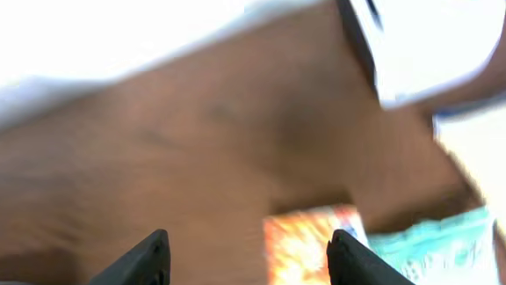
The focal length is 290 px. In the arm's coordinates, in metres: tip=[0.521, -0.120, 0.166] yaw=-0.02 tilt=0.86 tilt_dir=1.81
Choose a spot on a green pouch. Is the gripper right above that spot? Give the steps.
Green pouch: pixel (442, 245)
Where the gripper would land: (298, 251)
Gap right in the picture ≈ 0.100 m
Gap up in the picture ≈ 0.003 m
Picture right, in the arm's axes = (cos(yaw), sin(yaw)) = (cos(-0.02), sin(-0.02)) = (1.000, -0.020)
Picture up, in the arm's axes = (-sin(yaw), cos(yaw)) = (0.020, 1.000)
Move = gap right × picture right + gap up × picture up = 0.100 × (1.000, -0.020) + 0.003 × (0.020, 1.000) = (0.100, 0.001) m
Goal = tip + move = (0.521, -0.120) + (0.100, 0.001) = (0.621, -0.119) m
Length of the move = √(0.100² + 0.001²) = 0.100 m
Lined up (within 0.02 m)? 0.100 ≥ 0.02, so no
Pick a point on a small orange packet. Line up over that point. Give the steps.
Small orange packet: pixel (309, 250)
Where the gripper would land: (298, 251)
Gap right in the picture ≈ 0.009 m
Gap up in the picture ≈ 0.001 m
Picture right, in the arm's axes = (cos(yaw), sin(yaw)) = (cos(-0.02), sin(-0.02)) = (1.000, -0.020)
Picture up, in the arm's axes = (-sin(yaw), cos(yaw)) = (0.020, 1.000)
Move = gap right × picture right + gap up × picture up = 0.009 × (1.000, -0.020) + 0.001 × (0.020, 1.000) = (0.009, 0.001) m
Goal = tip + move = (0.521, -0.120) + (0.009, 0.001) = (0.530, -0.119) m
Length of the move = √(0.009² + 0.001²) = 0.009 m
Lined up already (within 0.02 m)? 0.009 < 0.02, so yes
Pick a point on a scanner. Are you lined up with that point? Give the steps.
Scanner: pixel (428, 40)
Where the gripper would land: (298, 251)
Gap right in the picture ≈ 0.110 m
Gap up in the picture ≈ 0.146 m
Picture right, in the arm's axes = (cos(yaw), sin(yaw)) = (cos(-0.02), sin(-0.02)) = (1.000, -0.020)
Picture up, in the arm's axes = (-sin(yaw), cos(yaw)) = (0.020, 1.000)
Move = gap right × picture right + gap up × picture up = 0.110 × (1.000, -0.020) + 0.146 × (0.020, 1.000) = (0.113, 0.144) m
Goal = tip + move = (0.521, -0.120) + (0.113, 0.144) = (0.634, 0.024) m
Length of the move = √(0.113² + 0.144²) = 0.183 m
Lined up (within 0.02 m)? 0.183 ≥ 0.02, so no
